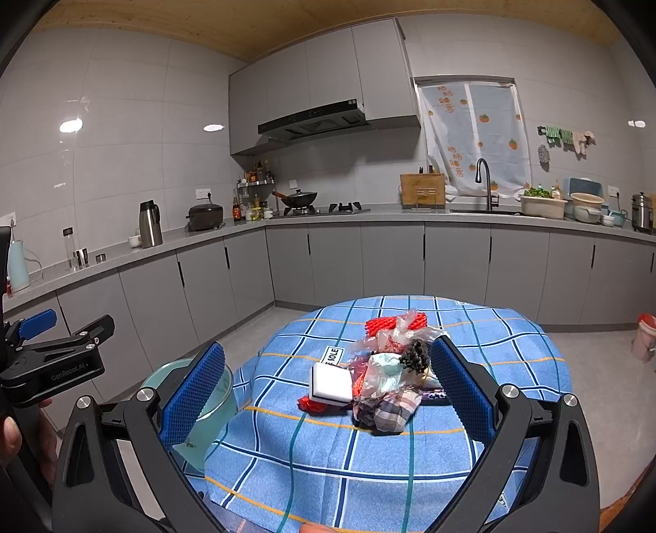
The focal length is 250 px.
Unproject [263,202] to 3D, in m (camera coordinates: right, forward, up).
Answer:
(-0.667, 2.621, 0.717)

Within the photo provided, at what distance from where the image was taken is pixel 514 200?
62.23 inches

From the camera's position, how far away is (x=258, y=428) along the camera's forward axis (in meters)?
0.322

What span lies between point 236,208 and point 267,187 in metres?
0.424

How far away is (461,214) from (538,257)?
1.966ft

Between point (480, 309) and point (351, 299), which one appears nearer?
point (480, 309)

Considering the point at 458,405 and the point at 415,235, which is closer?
the point at 458,405

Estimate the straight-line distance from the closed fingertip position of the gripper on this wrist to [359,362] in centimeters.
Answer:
31.7

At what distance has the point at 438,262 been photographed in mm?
1493

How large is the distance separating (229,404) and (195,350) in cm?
130.1

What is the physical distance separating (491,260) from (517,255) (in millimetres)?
186

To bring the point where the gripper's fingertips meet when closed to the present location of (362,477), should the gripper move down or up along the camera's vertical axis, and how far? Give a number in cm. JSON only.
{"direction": "down", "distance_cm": 20.9}

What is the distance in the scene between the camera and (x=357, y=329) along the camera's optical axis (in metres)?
0.578

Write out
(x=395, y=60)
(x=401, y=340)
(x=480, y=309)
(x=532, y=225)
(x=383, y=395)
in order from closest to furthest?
(x=383, y=395) → (x=401, y=340) → (x=480, y=309) → (x=532, y=225) → (x=395, y=60)

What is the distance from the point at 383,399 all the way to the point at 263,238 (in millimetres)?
1886

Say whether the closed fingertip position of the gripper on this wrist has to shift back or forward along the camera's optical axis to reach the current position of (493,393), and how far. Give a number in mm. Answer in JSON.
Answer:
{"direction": "back", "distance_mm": 65}

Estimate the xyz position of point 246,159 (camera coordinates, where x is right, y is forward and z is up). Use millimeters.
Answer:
(-854, 2469, 1184)

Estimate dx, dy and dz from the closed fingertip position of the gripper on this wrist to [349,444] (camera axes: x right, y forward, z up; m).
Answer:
(0.030, 0.143, -0.192)

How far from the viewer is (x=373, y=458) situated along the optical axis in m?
0.245

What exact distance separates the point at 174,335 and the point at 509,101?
3118 mm

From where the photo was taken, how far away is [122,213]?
1.383 metres

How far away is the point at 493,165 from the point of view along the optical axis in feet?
5.356

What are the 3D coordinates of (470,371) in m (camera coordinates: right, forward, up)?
(0.054, 0.077, -0.038)

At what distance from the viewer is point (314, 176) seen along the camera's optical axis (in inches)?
91.21

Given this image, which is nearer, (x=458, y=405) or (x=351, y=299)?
(x=458, y=405)

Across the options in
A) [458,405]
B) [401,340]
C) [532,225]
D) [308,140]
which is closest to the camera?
[458,405]

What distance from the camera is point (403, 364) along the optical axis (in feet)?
1.042
